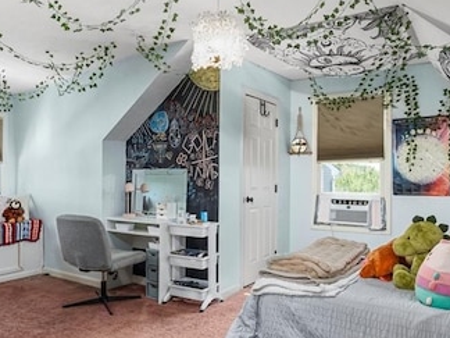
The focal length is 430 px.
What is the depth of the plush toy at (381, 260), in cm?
306.1
